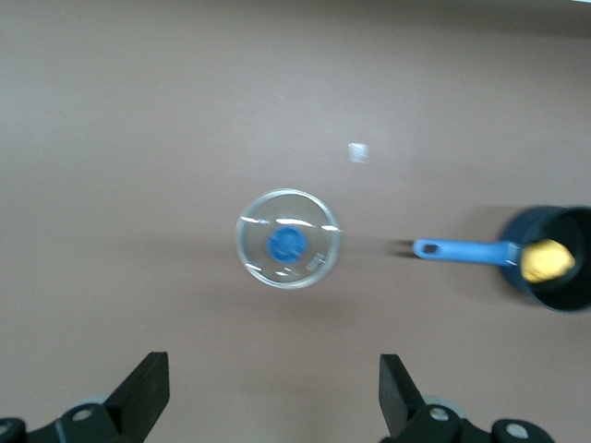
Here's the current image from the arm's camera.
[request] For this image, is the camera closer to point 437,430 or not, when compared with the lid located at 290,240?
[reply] yes
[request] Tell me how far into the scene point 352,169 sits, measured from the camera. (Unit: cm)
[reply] 60.3 centimetres
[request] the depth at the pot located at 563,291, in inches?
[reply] 23.9 inches
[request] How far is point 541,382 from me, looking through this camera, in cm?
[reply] 65.0 centimetres
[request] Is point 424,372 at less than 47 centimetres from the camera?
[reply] no
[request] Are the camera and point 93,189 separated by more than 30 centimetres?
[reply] yes
